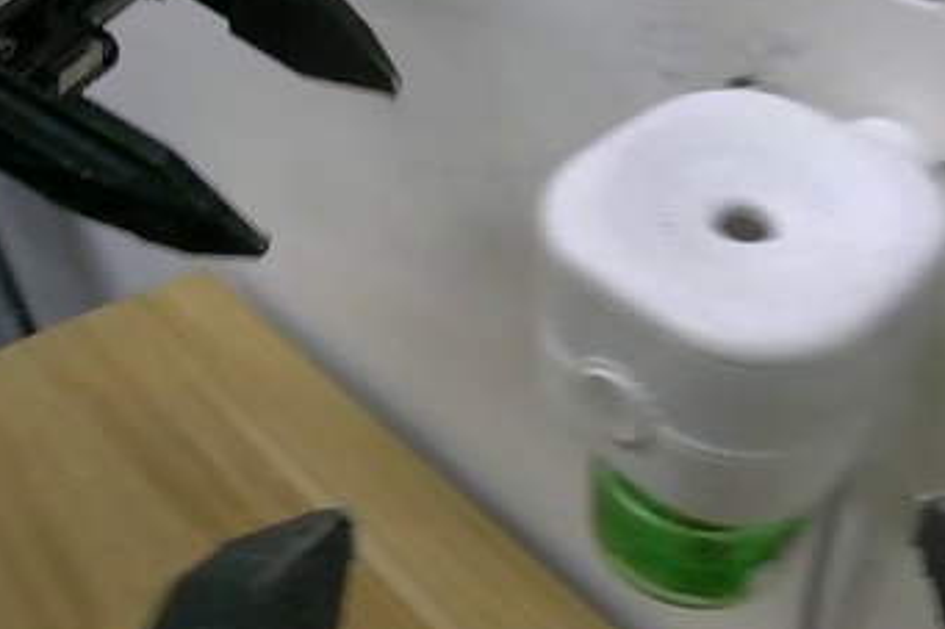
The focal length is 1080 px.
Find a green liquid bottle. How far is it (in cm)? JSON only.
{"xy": [688, 538], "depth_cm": 19.7}
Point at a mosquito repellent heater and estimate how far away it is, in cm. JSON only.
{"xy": [741, 331], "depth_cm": 15.2}
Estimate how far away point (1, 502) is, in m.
0.489
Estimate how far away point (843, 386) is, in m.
0.162
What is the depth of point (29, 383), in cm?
56.6
